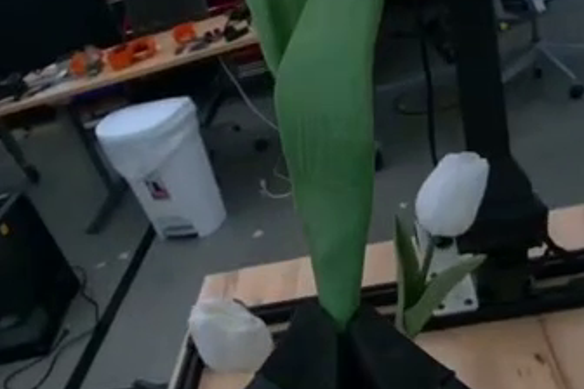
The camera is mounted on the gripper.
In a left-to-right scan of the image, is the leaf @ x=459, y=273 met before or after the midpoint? After.
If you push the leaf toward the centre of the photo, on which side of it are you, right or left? Right.
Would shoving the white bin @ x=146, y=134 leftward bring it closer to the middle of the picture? No.
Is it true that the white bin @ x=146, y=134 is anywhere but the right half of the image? Yes.
